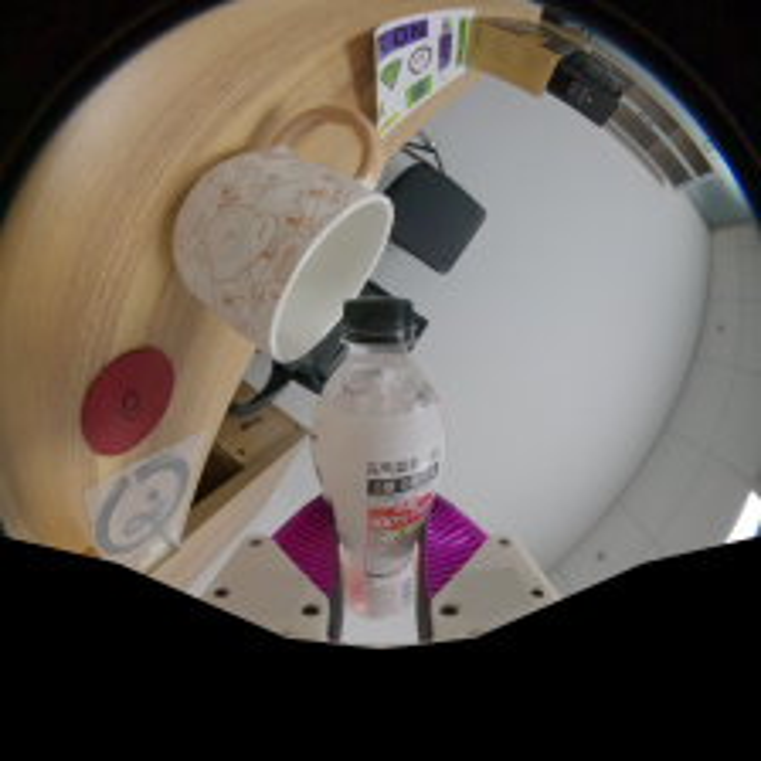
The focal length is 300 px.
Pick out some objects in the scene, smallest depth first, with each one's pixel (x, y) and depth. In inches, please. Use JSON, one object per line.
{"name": "white patterned mug", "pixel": [273, 242], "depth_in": 3.4}
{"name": "black office chair", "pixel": [324, 358], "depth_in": 33.8}
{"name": "black office chair", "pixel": [436, 219], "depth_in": 40.0}

